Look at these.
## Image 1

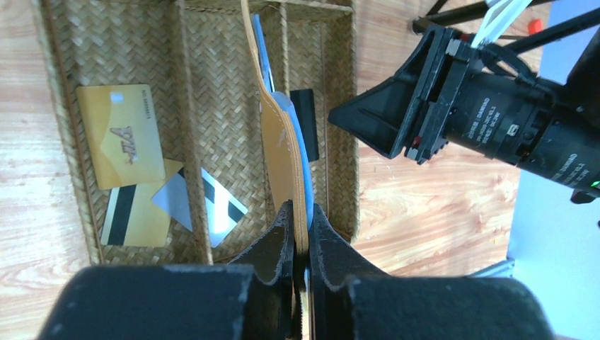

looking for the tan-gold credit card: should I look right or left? left
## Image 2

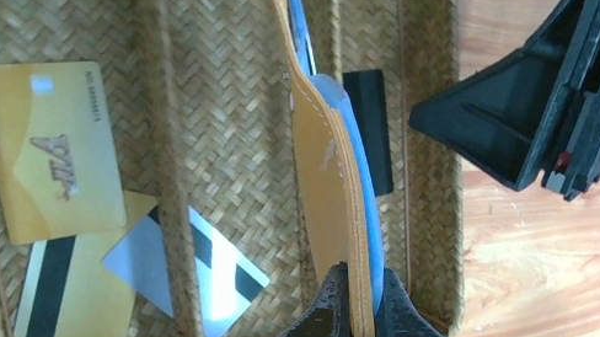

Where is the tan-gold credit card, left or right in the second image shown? left
